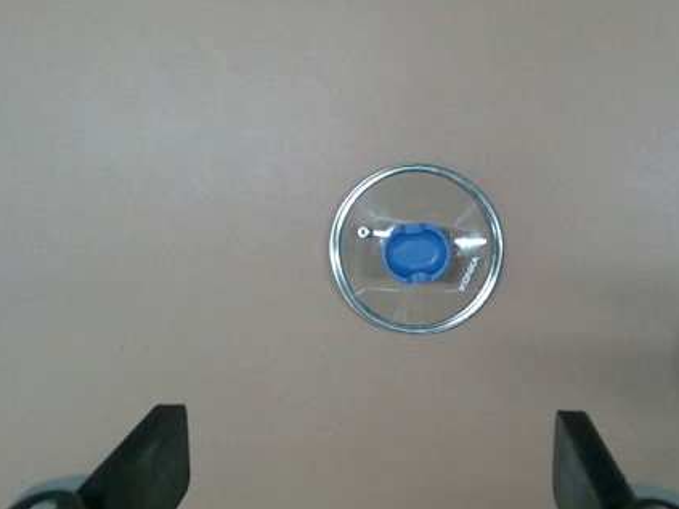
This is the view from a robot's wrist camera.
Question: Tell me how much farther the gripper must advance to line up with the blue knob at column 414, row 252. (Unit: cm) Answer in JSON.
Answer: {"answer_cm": 41.0}

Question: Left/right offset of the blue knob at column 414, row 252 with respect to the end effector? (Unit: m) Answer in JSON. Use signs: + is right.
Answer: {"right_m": 0.013}

